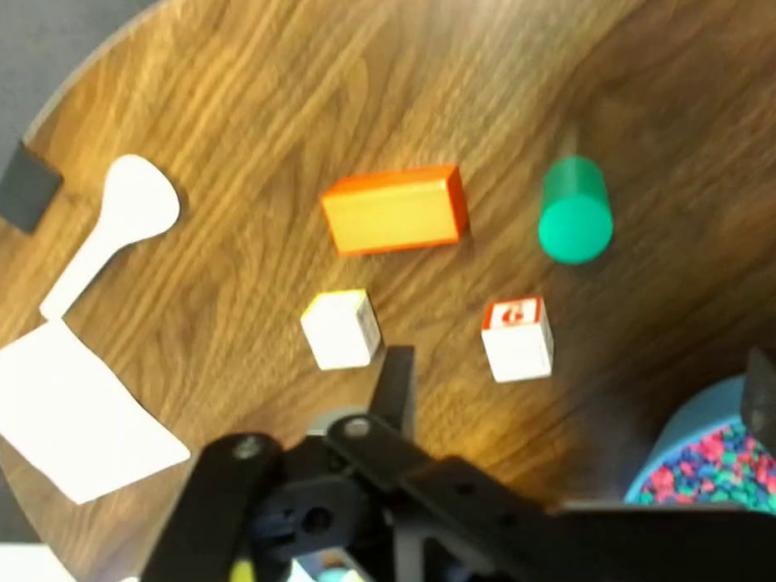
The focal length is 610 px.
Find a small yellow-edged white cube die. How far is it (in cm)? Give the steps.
Location: (341, 331)
Opposite edges: (329, 291), (352, 367)
Size in pixels = sqrt((352 - 329)^2 + (367 - 291)^2) = 79 px
Real size ≈ 4.4 cm
Distance = focal length * real size / size in pixels = 610 * 4.4 / 79 = 34.0 cm
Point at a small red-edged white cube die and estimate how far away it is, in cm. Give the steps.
Location: (517, 346)
Opposite edges: (510, 299), (524, 380)
Size in pixels = sqrt((524 - 510)^2 + (380 - 299)^2) = 82 px
Real size ≈ 4.2 cm
Distance = focal length * real size / size in pixels = 610 * 4.2 / 82 = 31.2 cm
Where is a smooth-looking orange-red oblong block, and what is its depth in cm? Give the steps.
Location: (392, 215)
Opposite edges: (326, 219), (465, 202)
Size in pixels = sqrt((465 - 326)^2 + (219 - 202)^2) = 140 px
Real size ≈ 6.5 cm
Distance = focal length * real size / size in pixels = 610 * 6.5 / 140 = 28.3 cm
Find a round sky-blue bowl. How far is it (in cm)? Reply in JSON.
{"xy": [692, 418], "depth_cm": 29.9}
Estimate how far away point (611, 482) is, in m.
0.378
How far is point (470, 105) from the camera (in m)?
0.279
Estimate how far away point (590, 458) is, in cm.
37.2
